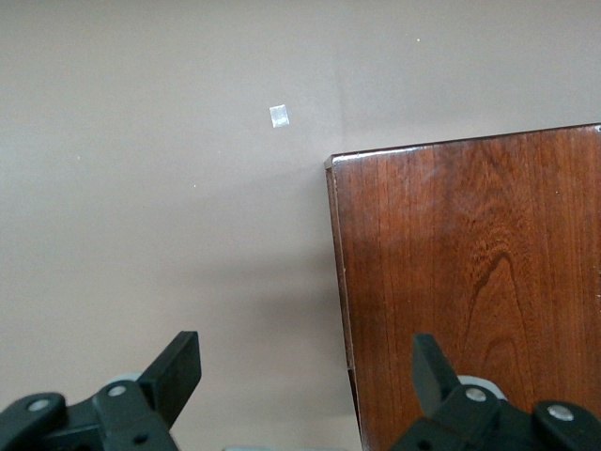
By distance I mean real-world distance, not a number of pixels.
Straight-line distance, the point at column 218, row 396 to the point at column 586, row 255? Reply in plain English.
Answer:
The point at column 218, row 396 and the point at column 586, row 255 are 550 millimetres apart.
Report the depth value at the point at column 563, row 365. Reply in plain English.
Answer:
In camera coordinates, the point at column 563, row 365 has a depth of 370 millimetres.
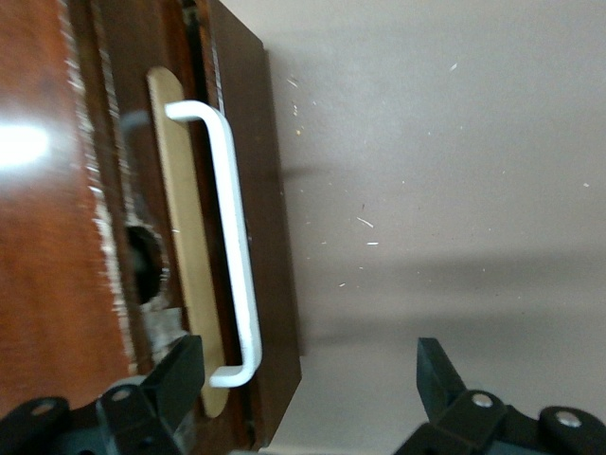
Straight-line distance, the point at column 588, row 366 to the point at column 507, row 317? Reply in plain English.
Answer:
The point at column 588, row 366 and the point at column 507, row 317 are 77 millimetres apart.
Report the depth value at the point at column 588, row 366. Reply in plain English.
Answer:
In camera coordinates, the point at column 588, row 366 has a depth of 318 millimetres.
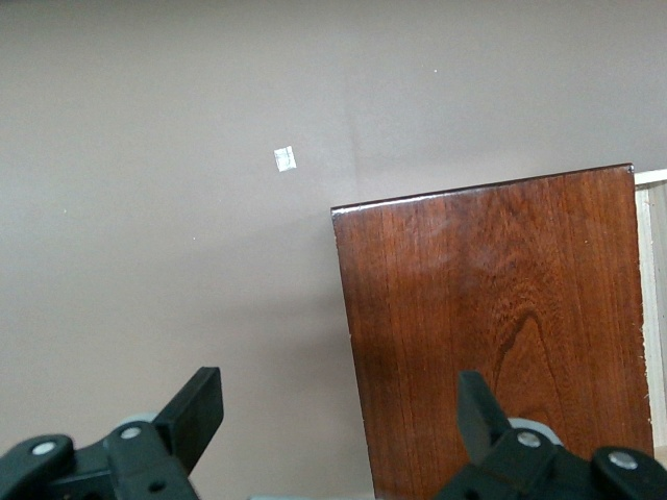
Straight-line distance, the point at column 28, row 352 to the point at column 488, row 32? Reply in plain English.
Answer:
The point at column 28, row 352 and the point at column 488, row 32 are 772 millimetres apart.
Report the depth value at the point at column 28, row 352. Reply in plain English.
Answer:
In camera coordinates, the point at column 28, row 352 has a depth of 576 millimetres.
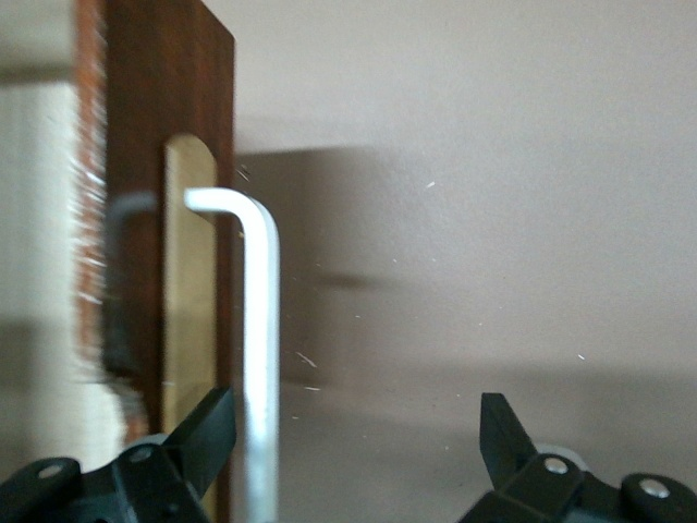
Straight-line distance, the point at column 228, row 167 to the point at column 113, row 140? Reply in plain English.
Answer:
The point at column 228, row 167 and the point at column 113, row 140 are 60 millimetres apart.
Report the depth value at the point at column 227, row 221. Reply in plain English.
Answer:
In camera coordinates, the point at column 227, row 221 has a depth of 178 millimetres.
